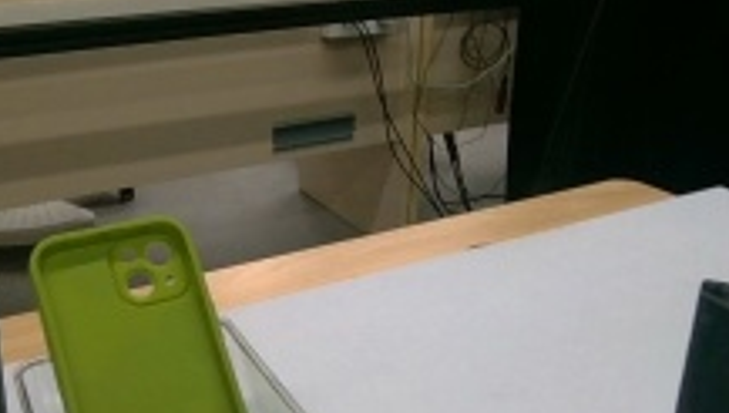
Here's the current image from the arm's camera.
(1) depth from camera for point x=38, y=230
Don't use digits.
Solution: One hundred eighty-one centimetres
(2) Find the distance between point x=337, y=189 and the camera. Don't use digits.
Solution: Two hundred sixteen centimetres
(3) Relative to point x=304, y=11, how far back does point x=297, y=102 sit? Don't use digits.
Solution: Forty-two centimetres
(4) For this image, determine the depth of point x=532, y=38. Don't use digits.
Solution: One hundred sixty centimetres
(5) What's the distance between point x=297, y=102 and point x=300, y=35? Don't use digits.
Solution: Fifteen centimetres
